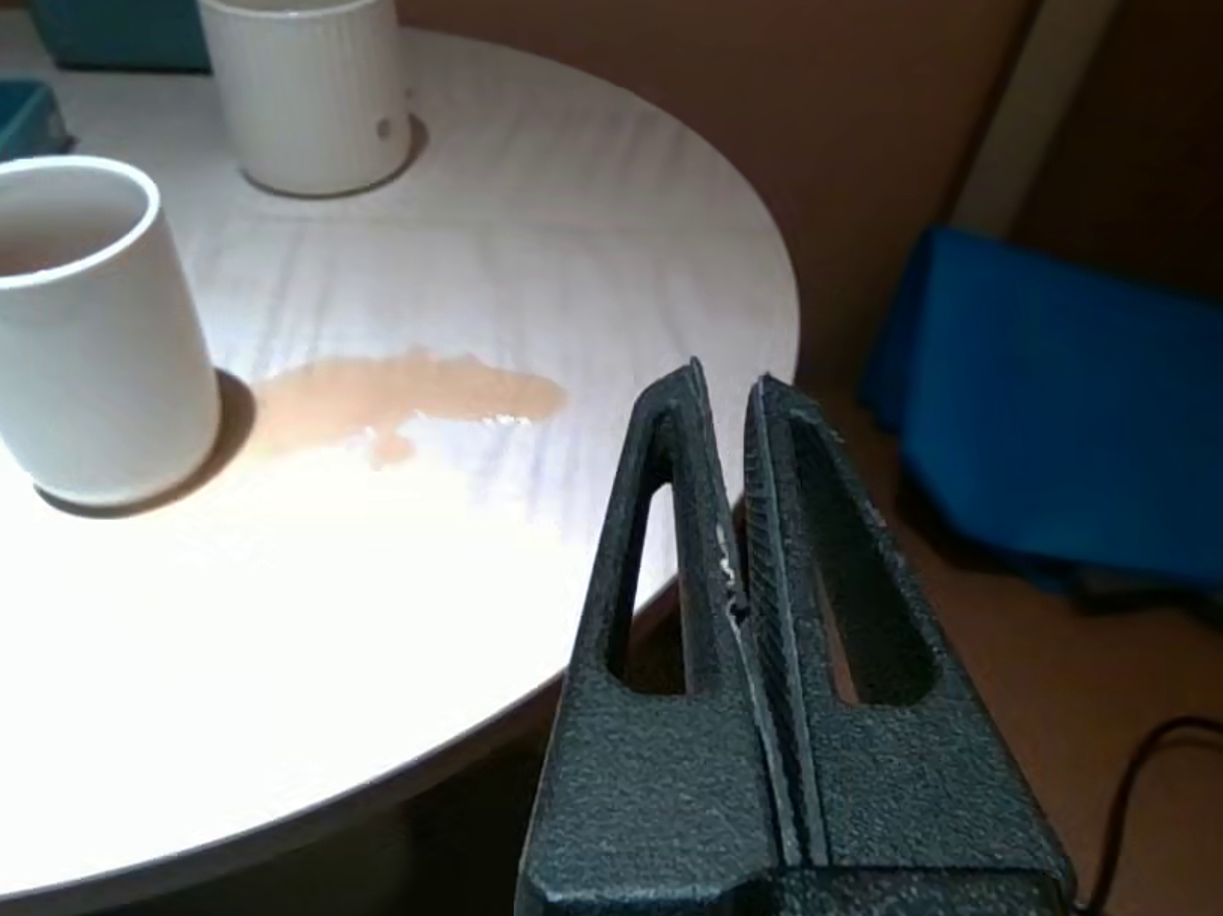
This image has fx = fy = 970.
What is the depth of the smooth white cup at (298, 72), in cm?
45.6
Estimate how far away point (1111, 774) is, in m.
0.615
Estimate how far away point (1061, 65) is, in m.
0.717
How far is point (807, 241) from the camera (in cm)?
84.8
